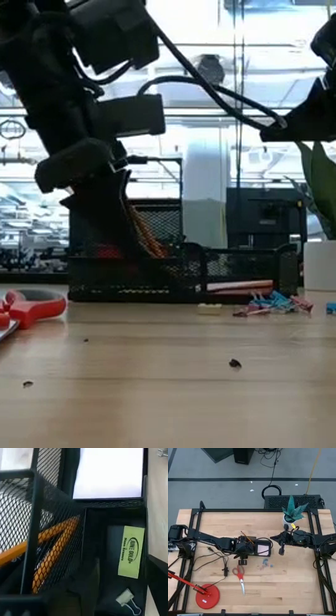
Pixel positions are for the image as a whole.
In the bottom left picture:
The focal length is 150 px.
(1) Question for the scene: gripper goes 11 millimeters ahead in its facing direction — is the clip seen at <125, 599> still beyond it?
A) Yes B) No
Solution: A
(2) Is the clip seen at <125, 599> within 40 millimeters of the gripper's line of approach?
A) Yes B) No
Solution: B
